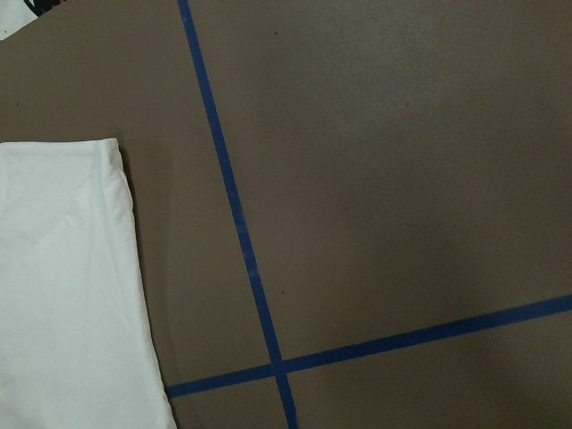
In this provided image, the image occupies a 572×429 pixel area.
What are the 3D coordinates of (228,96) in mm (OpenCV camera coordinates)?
(-51, -101, 360)

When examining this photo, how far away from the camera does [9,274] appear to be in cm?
42.9

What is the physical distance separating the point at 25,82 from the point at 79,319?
0.257 m

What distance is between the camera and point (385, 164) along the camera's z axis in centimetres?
31.3

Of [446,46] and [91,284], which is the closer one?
[446,46]

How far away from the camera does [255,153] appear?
34.8 centimetres

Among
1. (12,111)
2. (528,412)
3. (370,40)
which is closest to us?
(528,412)

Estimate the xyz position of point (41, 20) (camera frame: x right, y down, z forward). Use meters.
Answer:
(-0.261, -0.205, 0.437)

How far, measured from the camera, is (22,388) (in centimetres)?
41.2

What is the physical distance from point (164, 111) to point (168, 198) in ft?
0.266

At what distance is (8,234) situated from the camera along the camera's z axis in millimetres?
434

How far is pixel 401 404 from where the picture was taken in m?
0.300

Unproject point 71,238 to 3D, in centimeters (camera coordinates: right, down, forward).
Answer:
(-21.0, 2.4, 40.3)

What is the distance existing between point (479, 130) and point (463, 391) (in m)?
0.184

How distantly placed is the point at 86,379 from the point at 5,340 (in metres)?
0.112

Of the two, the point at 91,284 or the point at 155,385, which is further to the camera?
the point at 91,284

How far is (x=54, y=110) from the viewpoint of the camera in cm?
42.4

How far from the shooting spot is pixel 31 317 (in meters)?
0.414

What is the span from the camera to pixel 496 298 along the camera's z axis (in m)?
0.285

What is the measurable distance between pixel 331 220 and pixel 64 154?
0.281m

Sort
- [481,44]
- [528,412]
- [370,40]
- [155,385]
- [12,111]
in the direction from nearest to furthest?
1. [528,412]
2. [481,44]
3. [370,40]
4. [155,385]
5. [12,111]

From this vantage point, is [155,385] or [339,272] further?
[155,385]

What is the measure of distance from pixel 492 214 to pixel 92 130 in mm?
364
